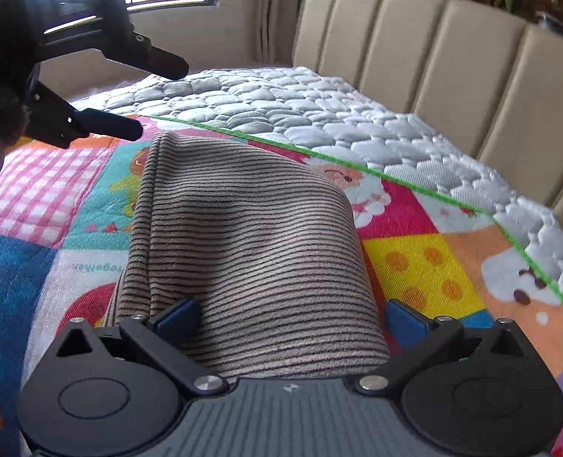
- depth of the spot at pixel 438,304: 8 inches
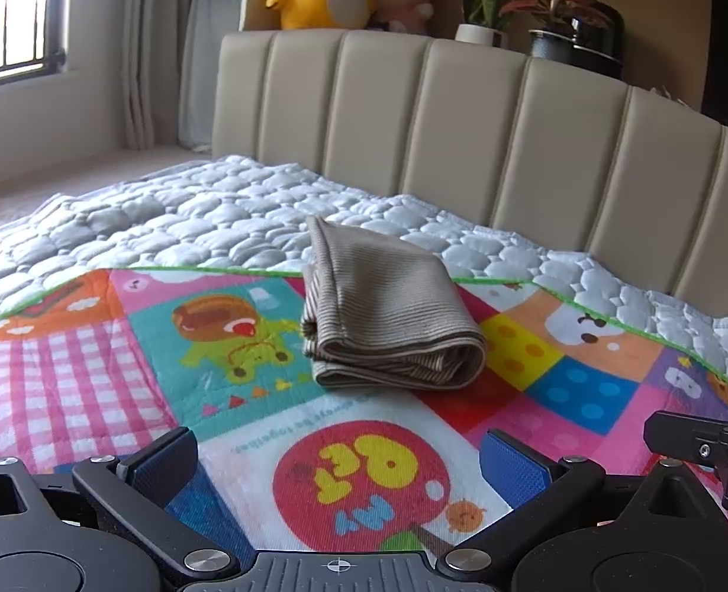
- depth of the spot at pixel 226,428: 12 inches
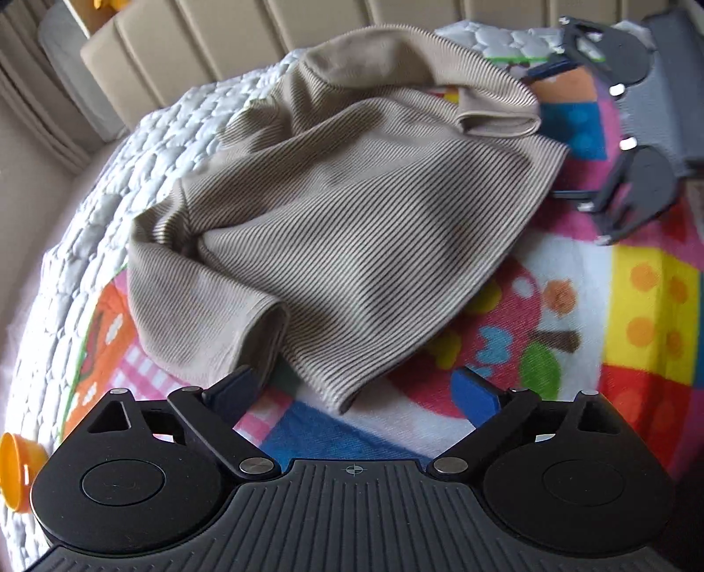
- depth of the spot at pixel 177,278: 10 inches
